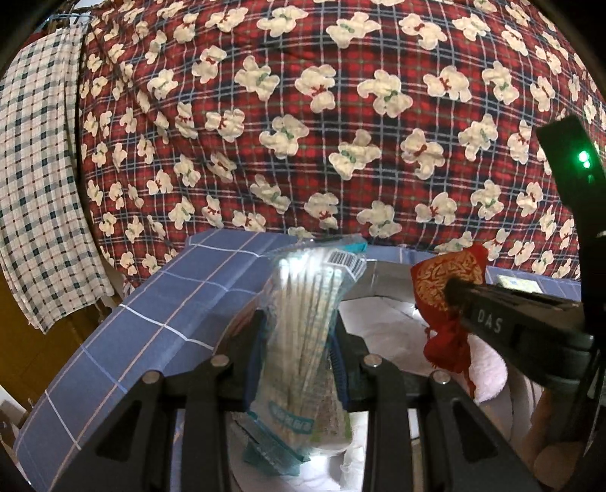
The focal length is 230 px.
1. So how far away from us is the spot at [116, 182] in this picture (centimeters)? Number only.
46.8
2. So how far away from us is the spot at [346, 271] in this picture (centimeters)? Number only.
11.5
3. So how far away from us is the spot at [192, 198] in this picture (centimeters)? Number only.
46.6
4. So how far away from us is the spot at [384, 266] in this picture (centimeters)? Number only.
24.1
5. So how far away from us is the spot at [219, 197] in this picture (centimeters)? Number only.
44.3
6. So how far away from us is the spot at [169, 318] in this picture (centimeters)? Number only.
24.7
